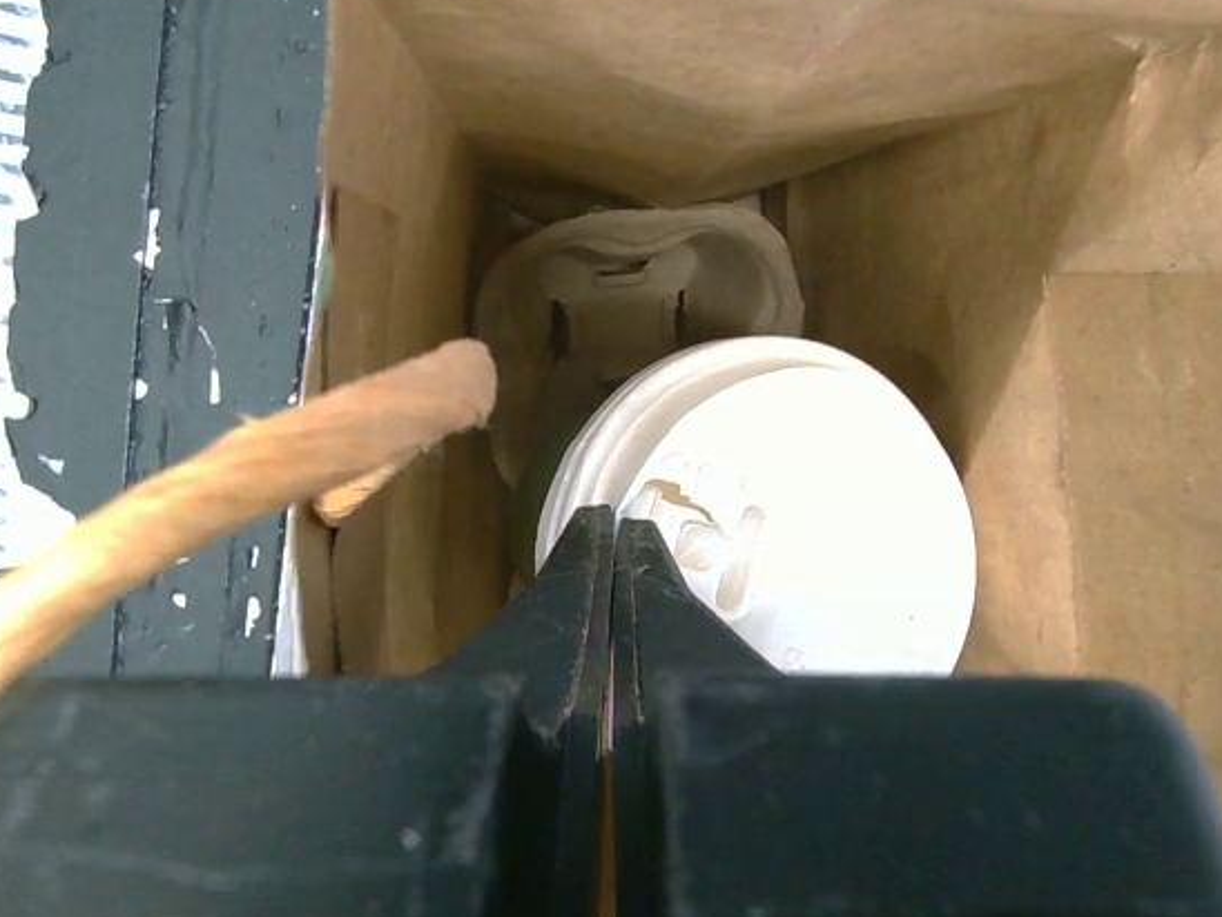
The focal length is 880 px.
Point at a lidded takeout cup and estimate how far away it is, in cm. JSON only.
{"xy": [783, 487], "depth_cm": 15.6}
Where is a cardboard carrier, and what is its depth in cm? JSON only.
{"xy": [638, 280], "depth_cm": 29.4}
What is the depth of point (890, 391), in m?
0.156
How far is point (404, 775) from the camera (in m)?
0.032
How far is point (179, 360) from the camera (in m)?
0.336
